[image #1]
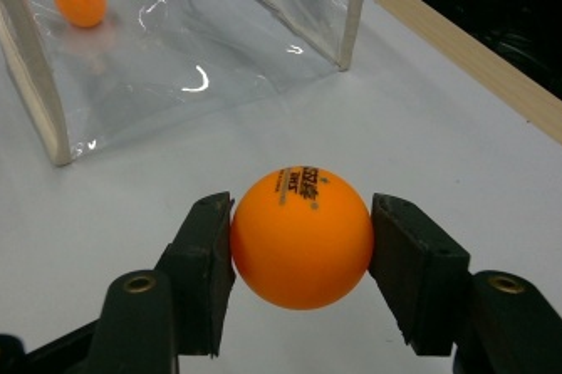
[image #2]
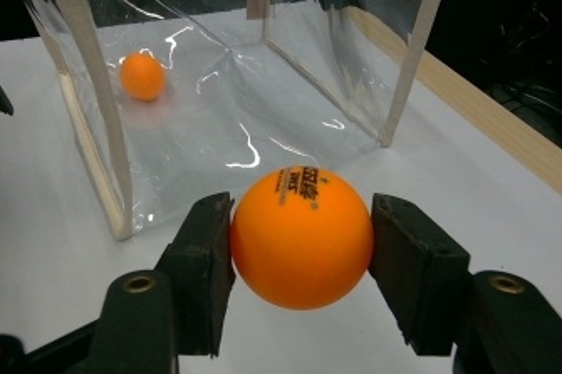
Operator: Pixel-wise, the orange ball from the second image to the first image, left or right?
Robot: Right
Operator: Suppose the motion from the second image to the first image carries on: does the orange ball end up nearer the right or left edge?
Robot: Right
